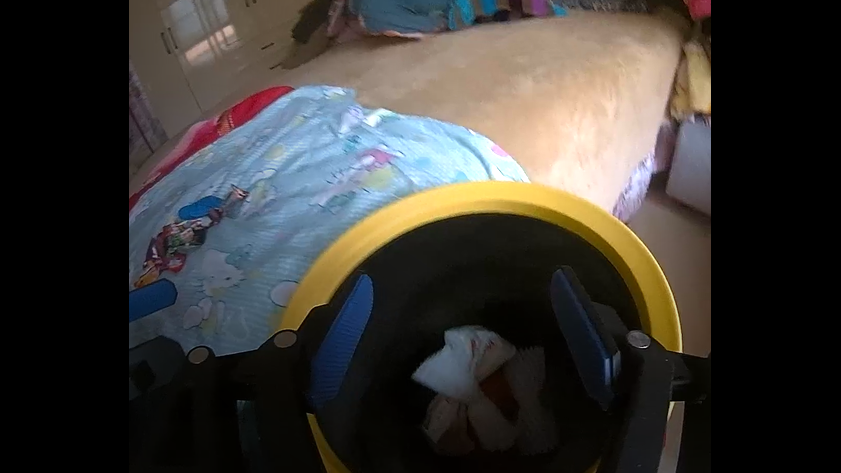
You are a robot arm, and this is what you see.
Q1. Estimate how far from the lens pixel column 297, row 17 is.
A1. 227 cm

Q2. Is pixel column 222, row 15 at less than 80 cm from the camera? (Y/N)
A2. N

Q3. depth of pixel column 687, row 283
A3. 56 cm

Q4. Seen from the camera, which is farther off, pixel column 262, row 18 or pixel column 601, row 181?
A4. Pixel column 262, row 18

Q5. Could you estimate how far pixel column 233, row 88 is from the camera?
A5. 230 cm

